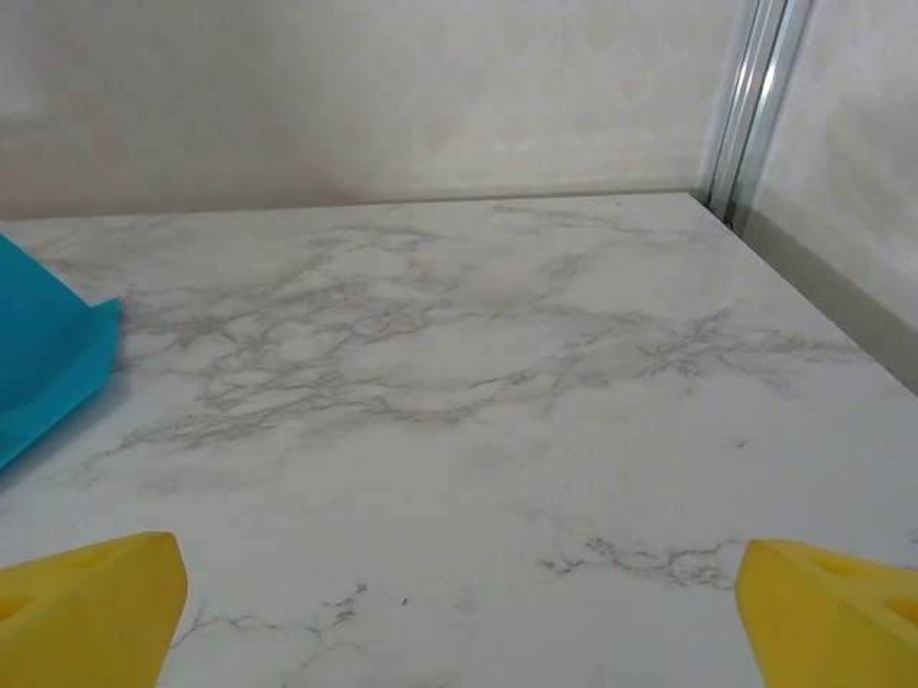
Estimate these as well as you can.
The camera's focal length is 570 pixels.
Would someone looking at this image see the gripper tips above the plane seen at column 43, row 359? no
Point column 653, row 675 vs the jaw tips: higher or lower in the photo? lower
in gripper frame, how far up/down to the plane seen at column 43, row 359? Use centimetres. down: 5.7
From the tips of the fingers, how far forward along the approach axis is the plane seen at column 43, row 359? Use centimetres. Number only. 19.5
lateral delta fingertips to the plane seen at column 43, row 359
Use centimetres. left: 22.3
